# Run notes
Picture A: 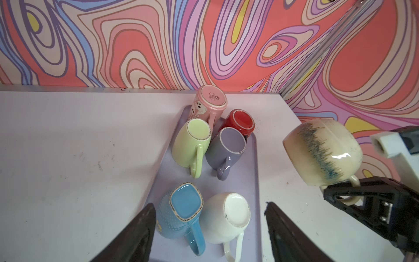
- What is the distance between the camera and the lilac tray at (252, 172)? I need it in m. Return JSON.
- {"result_m": 0.438}
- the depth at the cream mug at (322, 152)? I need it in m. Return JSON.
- {"result_m": 0.214}
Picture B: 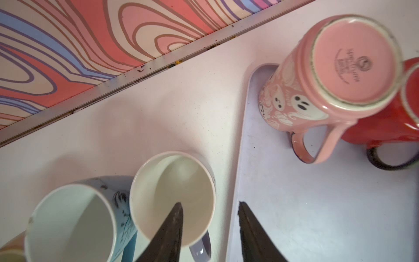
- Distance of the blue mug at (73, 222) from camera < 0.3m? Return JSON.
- {"result": true}
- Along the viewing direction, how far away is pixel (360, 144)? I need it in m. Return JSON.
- {"result_m": 0.217}
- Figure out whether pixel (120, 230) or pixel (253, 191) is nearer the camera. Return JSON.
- {"result": "pixel (120, 230)"}
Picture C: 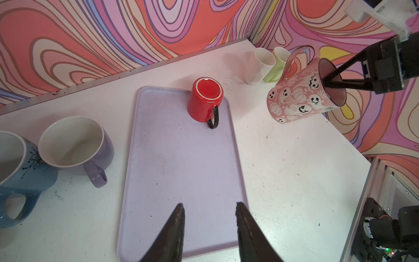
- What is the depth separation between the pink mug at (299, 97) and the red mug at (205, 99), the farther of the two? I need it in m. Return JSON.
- {"result_m": 0.084}
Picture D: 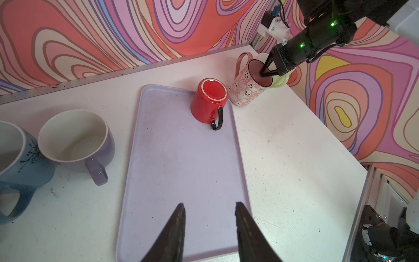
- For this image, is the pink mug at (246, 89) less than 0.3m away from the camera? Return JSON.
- {"result": false}
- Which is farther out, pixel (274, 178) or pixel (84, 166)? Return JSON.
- {"result": "pixel (274, 178)"}
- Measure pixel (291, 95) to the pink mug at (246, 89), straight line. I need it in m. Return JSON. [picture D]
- {"result_m": 0.327}
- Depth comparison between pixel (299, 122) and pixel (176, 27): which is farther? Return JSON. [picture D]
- {"result": "pixel (299, 122)"}
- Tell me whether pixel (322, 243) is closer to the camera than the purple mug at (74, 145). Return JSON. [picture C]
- {"result": false}
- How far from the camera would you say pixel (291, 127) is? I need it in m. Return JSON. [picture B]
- {"result_m": 0.193}
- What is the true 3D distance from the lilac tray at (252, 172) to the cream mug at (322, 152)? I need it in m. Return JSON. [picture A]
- {"result_m": 0.244}
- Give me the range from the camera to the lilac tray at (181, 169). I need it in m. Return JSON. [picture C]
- {"result_m": 0.350}
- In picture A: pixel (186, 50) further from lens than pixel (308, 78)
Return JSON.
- {"result": false}
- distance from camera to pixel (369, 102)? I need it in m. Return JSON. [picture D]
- {"result_m": 0.535}
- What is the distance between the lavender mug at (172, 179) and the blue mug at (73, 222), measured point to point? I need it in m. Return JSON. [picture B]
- {"result_m": 0.117}
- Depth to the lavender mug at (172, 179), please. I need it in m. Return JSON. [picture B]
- {"result_m": 0.230}
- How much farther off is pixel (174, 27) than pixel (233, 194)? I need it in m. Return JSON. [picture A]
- {"result_m": 0.131}
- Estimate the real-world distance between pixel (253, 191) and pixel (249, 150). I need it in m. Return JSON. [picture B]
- {"result_m": 0.058}
